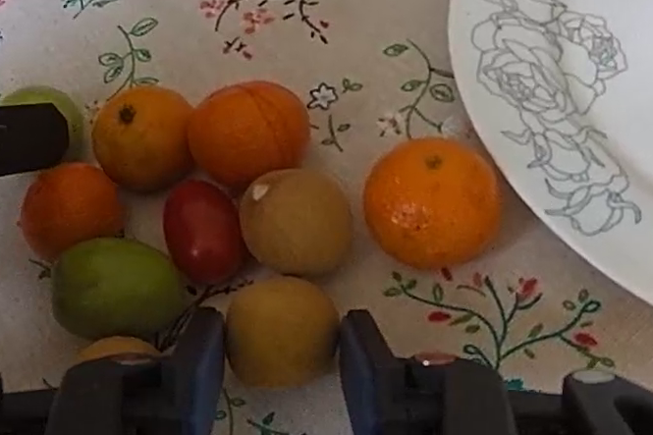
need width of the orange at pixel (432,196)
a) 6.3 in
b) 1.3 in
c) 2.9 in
b)
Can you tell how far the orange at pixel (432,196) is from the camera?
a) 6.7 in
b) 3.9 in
a)
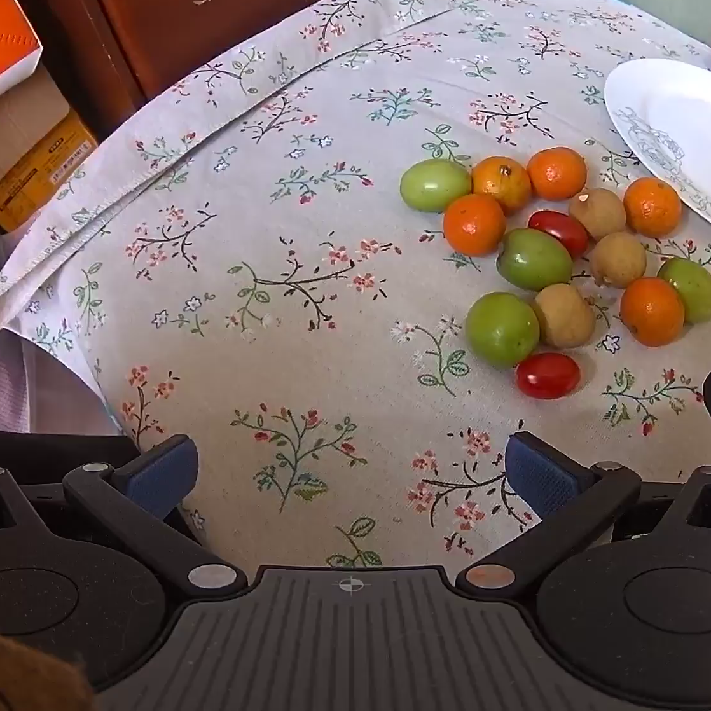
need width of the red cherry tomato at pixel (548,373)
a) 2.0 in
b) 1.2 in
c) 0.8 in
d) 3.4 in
c)
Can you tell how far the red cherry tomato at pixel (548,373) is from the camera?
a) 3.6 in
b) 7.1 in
b)
